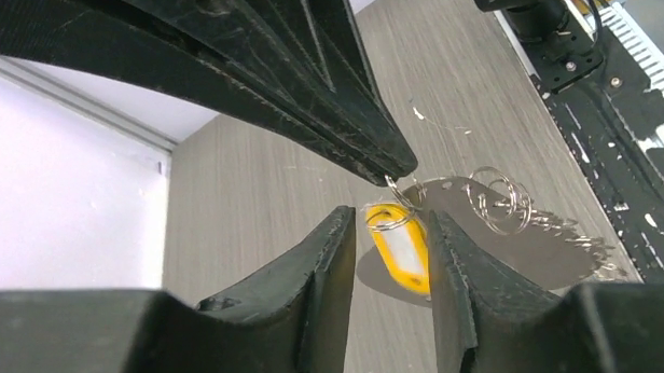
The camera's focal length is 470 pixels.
The distance from the camera to the yellow key tag seen at (399, 233) comes out to 17.2 centimeters.
Measured sideways from the fingers, the position of the yellow key tag seen at (399, 233) is 0.3 centimeters to the right.
